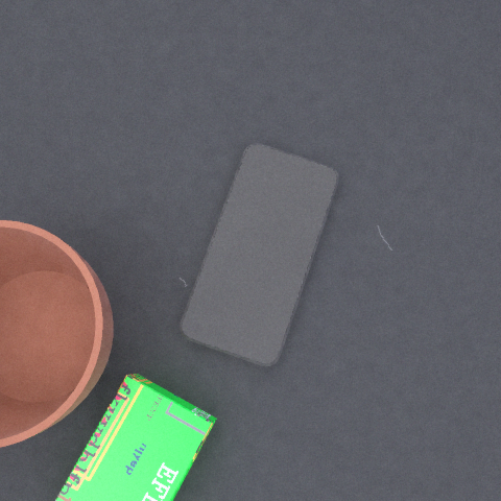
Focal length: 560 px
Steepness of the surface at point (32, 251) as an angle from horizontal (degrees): 75
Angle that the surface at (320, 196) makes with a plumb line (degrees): 90
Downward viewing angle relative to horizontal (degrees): 79
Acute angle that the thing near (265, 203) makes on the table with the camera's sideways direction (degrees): 71
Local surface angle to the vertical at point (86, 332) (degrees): 90
